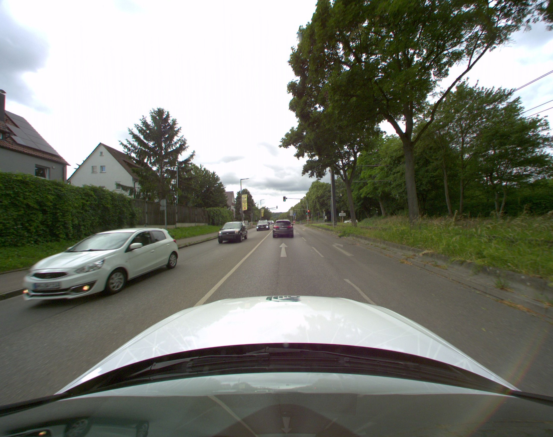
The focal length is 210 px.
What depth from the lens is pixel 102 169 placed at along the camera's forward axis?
32473 mm

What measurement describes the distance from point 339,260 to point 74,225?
13494mm

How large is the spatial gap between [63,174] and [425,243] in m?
31.2

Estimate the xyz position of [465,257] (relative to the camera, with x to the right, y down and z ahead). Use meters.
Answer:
(4.82, 1.04, 5.38)

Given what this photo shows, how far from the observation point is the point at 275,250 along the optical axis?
32.9 feet

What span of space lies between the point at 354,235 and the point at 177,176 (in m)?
22.1

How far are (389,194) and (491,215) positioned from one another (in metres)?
16.0

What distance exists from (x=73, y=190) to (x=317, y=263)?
13.5m

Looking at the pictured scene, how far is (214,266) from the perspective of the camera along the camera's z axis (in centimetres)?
697

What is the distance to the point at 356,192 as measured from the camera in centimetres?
4166

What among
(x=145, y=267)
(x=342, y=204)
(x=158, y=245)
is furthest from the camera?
(x=342, y=204)

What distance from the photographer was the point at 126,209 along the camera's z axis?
15131 mm

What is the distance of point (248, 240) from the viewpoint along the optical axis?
15.9 m

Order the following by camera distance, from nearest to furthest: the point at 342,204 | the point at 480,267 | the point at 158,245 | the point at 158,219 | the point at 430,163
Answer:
the point at 480,267, the point at 158,245, the point at 158,219, the point at 430,163, the point at 342,204

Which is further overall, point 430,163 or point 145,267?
point 430,163

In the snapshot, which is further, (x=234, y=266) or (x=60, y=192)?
(x=60, y=192)

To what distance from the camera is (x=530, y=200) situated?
54.7ft

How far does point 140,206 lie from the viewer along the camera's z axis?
55.5 feet

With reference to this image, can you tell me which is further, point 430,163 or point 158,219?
point 430,163

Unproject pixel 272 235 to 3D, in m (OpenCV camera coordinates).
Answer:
(-0.80, 1.72, 19.97)

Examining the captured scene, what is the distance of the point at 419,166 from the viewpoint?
88.8 feet

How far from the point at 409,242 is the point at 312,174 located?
12.2 meters

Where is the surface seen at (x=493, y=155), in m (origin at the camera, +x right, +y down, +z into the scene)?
(16.59, -4.75, 16.11)
